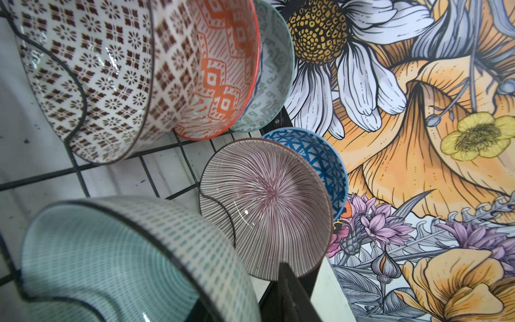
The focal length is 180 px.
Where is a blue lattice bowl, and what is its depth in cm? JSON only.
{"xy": [320, 156], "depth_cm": 20.7}
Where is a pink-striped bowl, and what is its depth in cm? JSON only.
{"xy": [265, 206], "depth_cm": 19.2}
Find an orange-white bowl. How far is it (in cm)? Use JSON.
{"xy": [220, 78], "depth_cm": 18.4}
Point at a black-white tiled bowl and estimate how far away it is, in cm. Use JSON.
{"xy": [92, 70], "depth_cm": 12.7}
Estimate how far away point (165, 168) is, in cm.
14.9
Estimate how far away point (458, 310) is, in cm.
31.4
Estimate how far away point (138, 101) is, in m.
0.138
